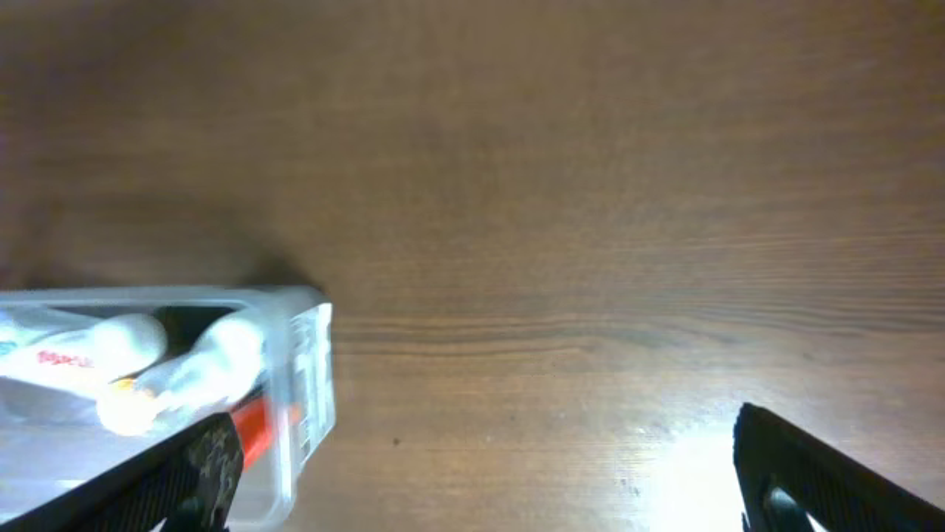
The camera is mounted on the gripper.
In the photo, the white bottle at (70,352) is found to the left of the gripper.
